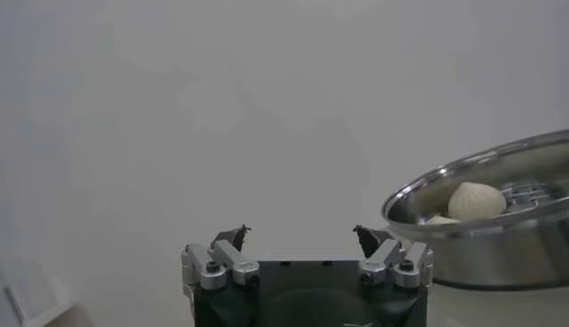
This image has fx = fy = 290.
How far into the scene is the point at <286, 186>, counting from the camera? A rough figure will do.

Around 660 millimetres.

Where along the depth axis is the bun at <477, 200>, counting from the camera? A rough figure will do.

Around 409 millimetres.

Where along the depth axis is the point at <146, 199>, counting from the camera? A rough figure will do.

Around 669 millimetres.

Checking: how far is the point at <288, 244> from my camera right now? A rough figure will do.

Around 670 millimetres.

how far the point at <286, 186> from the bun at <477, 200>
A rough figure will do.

Around 368 millimetres.

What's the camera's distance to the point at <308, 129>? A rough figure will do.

Around 650 millimetres.

